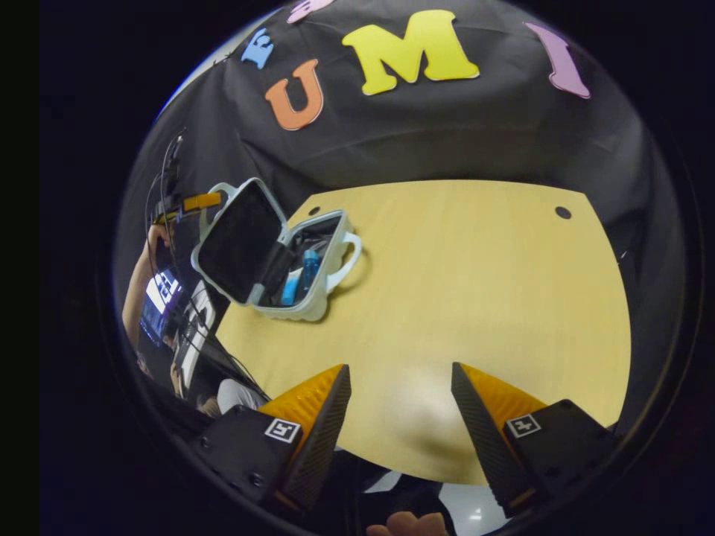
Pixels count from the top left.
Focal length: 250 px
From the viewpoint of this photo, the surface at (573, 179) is 18.8 inches away.
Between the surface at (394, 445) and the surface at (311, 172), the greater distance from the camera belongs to the surface at (311, 172).
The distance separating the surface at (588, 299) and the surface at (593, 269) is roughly 3.3 inches.
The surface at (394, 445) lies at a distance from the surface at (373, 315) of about 11.1 inches.
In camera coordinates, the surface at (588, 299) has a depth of 11.2 inches.
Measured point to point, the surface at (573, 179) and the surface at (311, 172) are 37.9 inches apart.
